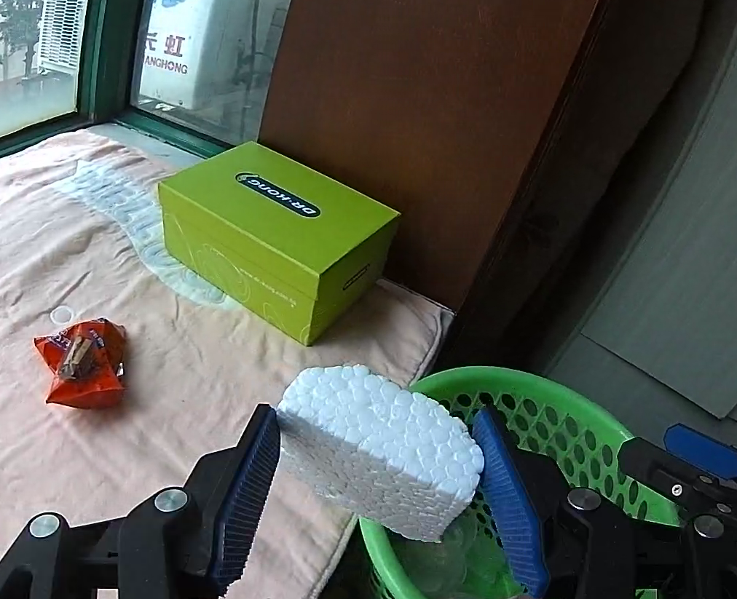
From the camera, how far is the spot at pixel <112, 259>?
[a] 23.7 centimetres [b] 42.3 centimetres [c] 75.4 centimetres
[b] 42.3 centimetres
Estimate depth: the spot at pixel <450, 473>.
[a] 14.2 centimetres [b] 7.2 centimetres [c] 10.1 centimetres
[c] 10.1 centimetres
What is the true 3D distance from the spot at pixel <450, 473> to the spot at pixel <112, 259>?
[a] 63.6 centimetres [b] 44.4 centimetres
[b] 44.4 centimetres
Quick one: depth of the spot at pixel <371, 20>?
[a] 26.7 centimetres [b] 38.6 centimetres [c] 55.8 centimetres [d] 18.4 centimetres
[b] 38.6 centimetres
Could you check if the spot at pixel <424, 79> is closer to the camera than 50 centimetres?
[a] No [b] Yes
[b] Yes
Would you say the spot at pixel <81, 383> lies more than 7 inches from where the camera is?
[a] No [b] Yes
[b] Yes
